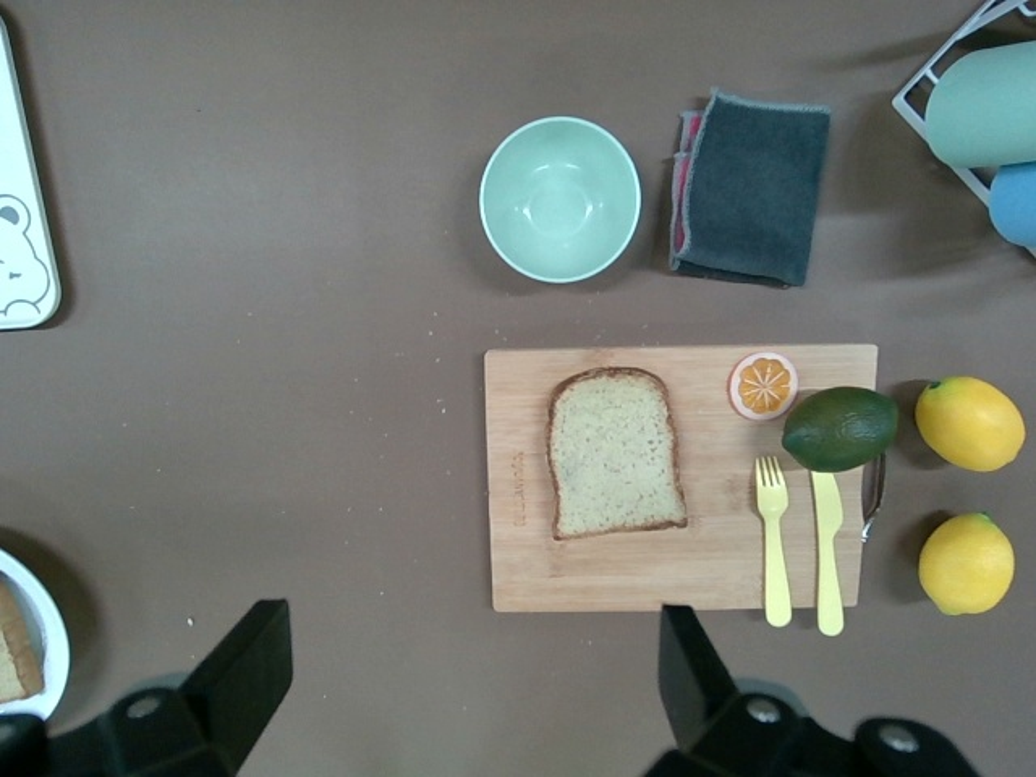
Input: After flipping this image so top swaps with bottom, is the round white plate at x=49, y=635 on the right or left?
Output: left
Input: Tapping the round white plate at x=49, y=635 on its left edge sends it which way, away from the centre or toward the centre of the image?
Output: toward the centre
